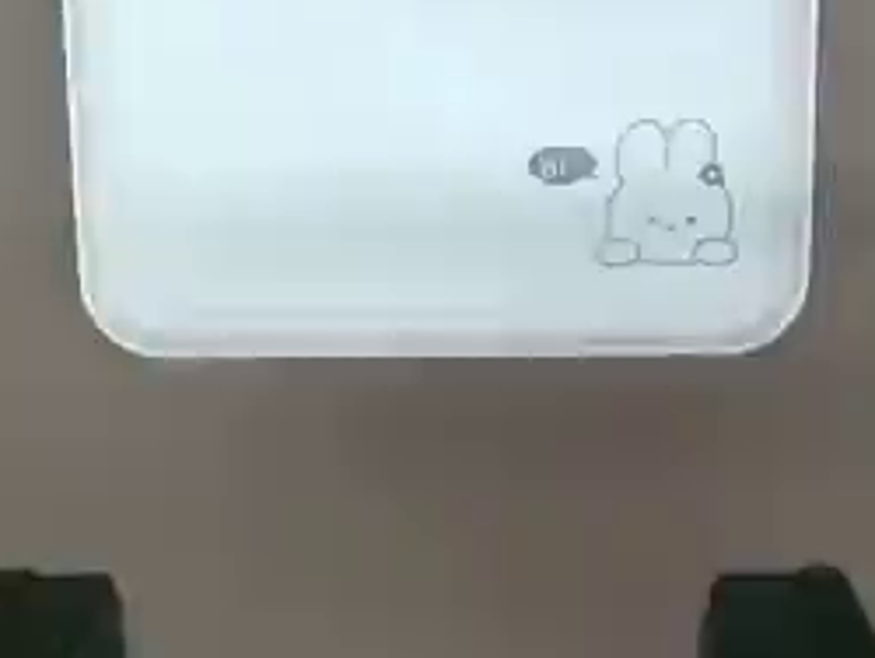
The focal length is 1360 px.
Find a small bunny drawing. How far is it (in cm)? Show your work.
Position in the image: (666, 204)
Edges: (668, 127), (668, 264)
Apparent size = 264 - 127 = 137 px
Real size ≈ 5.8 cm
Distance = focal length · real size / apparent size = 1360 · 5.8 / 137 = 57.6 cm
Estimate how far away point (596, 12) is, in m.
0.560
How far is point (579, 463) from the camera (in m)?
0.595
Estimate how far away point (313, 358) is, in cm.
58.5
